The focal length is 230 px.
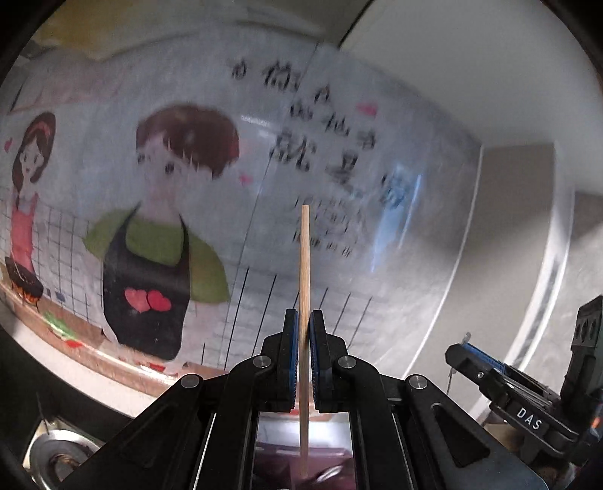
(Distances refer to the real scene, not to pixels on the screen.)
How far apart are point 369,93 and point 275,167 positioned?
0.199 metres

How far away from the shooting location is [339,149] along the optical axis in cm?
30.6

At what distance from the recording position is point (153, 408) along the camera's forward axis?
44mm

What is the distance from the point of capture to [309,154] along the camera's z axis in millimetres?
301

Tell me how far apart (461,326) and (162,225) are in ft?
1.751

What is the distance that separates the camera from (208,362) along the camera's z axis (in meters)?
0.342

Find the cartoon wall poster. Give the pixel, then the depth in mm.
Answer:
[158, 233], 282 mm

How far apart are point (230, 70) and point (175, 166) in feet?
0.541

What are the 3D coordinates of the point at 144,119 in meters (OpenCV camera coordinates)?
(-0.230, -0.198, 0.237)

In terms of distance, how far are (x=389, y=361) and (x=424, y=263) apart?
0.213 meters

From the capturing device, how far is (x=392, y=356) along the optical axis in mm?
420

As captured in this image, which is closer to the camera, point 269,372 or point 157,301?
point 269,372

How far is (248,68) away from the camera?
251mm

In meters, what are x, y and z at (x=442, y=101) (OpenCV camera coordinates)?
(0.258, -0.282, 0.299)

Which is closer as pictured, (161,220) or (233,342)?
(161,220)

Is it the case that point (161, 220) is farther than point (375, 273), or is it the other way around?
point (375, 273)

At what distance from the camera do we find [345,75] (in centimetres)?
27.9

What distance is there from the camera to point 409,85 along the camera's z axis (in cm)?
29.6
